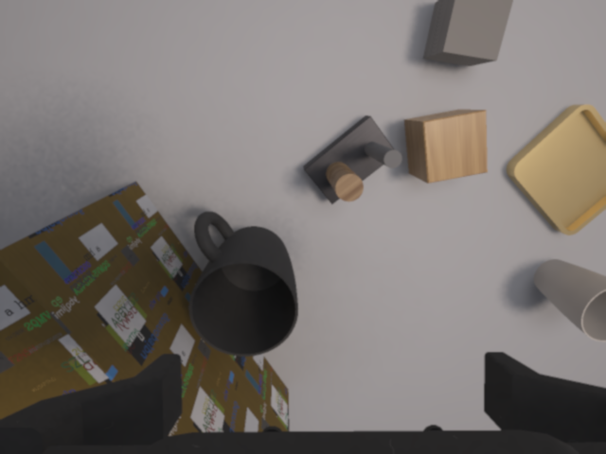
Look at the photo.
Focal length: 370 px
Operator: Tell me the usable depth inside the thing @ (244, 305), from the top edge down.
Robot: 8 cm
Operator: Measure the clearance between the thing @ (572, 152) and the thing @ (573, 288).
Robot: 3 cm
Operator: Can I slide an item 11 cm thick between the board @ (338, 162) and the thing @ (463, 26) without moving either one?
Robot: no
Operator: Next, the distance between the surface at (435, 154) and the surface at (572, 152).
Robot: 14 cm
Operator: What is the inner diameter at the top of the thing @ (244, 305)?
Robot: 7 cm
